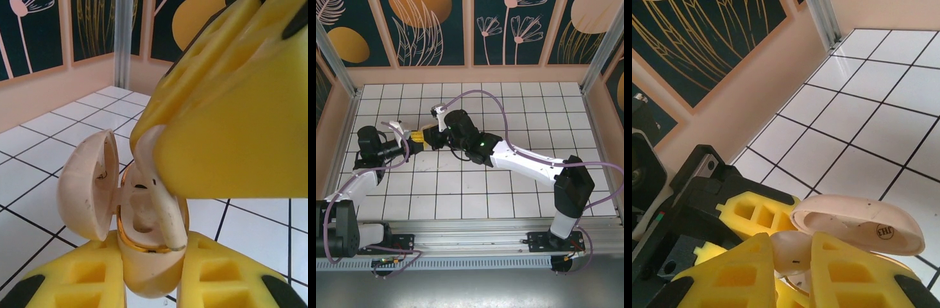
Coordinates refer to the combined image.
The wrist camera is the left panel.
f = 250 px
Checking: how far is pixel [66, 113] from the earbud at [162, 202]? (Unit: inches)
26.0

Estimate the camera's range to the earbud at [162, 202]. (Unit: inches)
2.6

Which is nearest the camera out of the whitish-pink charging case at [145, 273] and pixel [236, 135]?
pixel [236, 135]

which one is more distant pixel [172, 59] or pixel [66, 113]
pixel [172, 59]

